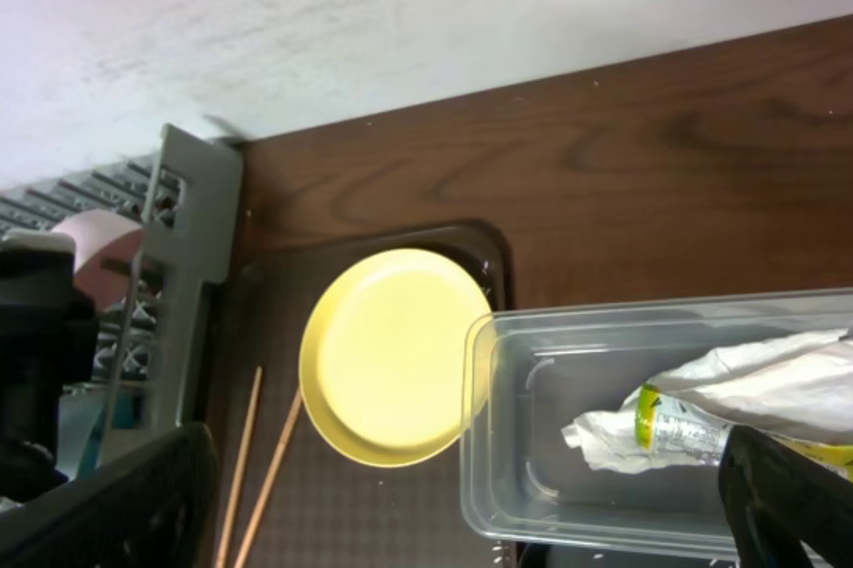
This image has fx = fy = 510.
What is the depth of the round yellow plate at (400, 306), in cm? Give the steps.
Real span ~ 18.7 cm
Opposite edges: (362, 463), (414, 250)
Span in pixels = sqrt((414 - 362)**2 + (463 - 250)**2) = 219 px
Distance from the camera = focal length * real span / span in pixels = 510 * 18.7 / 219 = 43.5 cm
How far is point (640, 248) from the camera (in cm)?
41.0
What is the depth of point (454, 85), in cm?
50.5
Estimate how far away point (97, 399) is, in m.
0.429
